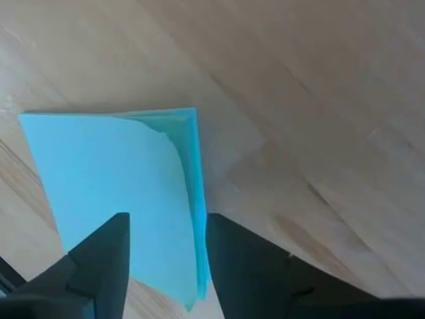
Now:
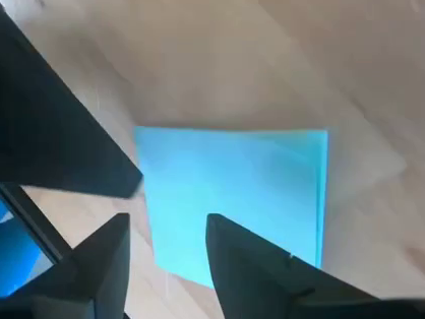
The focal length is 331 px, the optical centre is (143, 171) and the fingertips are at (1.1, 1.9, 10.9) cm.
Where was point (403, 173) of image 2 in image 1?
[263, 148]
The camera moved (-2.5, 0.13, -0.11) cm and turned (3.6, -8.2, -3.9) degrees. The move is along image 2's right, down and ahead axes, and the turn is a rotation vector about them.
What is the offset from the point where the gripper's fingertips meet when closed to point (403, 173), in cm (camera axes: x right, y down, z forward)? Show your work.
Same point in image 1: (263, 148)
Lens distortion: small
Corrected for the turn = (263, 148) rotated by (-3.6, 8.2, 3.9) degrees = (320, 178)
Shift in x = 320 - 403 = -83 px
Pixels from centre = 320 - 143 = 177 px
Depth = (focal length * move right - pixels from centre * move ahead) / shift = (331 * (-2.5) - 177 * (-0.11)) / (-83) = (-827.5 - (-19.47)) / (-83) = -808.03 / (-83) = 9.7 cm
Right of the camera = (x - centre x) * depth / focal length = (403 - 143) * 9.7 / 331 = 7.6 cm
Down from the camera = (y - centre y) * depth / focal length = (173 - 171) * 9.7 / 331 = 0.1 cm
From the fingertips = (right, down, depth) - fingertips = (7.6, 0.1, 9.7) - (1.1, 1.9, 10.9) = (6.5, -1.8, -1.2) cm
Between the fingers? no
